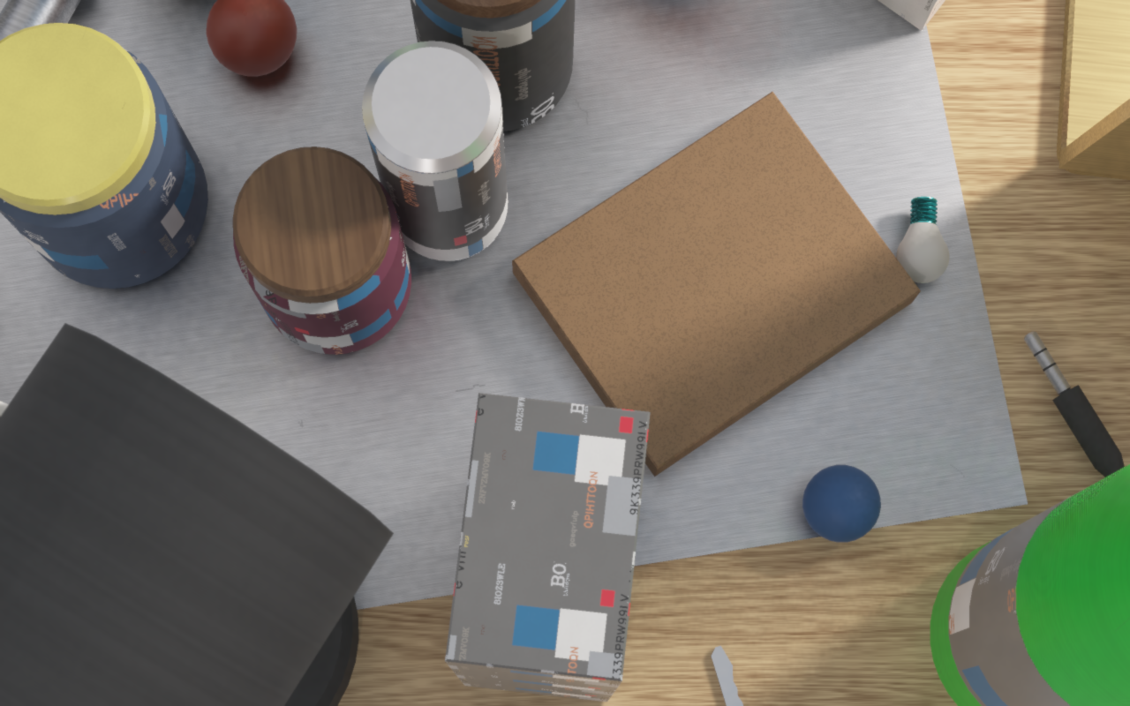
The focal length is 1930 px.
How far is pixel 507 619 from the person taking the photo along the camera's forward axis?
0.659 meters

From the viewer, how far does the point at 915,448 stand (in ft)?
2.759

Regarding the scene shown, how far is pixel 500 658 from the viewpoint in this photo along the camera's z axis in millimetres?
656

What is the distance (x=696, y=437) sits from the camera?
81.8cm

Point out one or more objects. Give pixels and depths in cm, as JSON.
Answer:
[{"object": "bulb", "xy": [923, 244], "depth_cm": 83.8}, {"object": "can", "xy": [439, 147], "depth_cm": 72.8}]

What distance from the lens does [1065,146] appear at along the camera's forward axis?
2.823ft

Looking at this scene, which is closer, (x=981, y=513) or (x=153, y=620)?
(x=153, y=620)

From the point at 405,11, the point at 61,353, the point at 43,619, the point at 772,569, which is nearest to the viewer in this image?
the point at 43,619

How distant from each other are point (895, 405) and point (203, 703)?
50.3cm

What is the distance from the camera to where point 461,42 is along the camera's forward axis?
2.516ft

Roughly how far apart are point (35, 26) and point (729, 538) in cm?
35.5

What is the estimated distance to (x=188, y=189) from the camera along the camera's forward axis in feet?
2.672

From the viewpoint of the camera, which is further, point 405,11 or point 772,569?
point 405,11

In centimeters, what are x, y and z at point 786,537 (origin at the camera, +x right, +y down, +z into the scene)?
(9.5, 7.9, 83.2)

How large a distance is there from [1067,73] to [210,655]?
0.592 m

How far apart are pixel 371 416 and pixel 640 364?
0.120 meters

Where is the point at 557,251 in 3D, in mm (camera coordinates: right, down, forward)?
(-3, -44, 836)

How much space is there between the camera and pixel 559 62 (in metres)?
0.820
